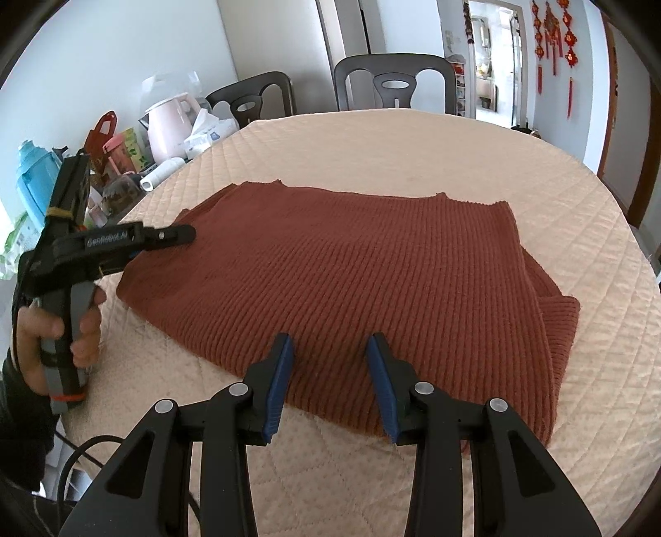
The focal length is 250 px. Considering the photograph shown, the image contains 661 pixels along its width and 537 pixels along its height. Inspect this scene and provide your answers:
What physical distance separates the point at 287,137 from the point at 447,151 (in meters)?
0.321

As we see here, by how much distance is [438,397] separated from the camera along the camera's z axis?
2.75 inches

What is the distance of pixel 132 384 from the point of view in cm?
14.1

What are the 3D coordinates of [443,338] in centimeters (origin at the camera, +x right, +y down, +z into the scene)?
(5.9, 3.2, 11.9)

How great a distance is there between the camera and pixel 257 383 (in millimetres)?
82

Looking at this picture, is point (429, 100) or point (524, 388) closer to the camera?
point (524, 388)

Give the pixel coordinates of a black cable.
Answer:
[67,468]

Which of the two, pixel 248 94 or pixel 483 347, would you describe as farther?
pixel 248 94

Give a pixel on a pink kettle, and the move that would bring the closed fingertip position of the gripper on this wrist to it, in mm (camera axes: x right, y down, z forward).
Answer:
(167, 123), offset (-453, -465, 381)

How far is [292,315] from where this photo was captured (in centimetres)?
14.6

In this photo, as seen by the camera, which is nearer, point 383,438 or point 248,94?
point 383,438

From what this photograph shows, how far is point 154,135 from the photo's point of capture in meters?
0.514

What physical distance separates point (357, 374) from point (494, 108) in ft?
16.625

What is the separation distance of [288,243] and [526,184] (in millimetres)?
298

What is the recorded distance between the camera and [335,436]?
11.2 centimetres

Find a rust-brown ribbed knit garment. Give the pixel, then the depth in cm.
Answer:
(351, 272), 16.1 cm

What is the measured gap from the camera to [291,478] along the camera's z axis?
0.098 m

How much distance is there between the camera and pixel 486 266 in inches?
5.65

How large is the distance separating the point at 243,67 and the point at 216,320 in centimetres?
138.7

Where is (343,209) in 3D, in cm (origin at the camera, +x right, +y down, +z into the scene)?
(1.3, -6.0, 22.2)
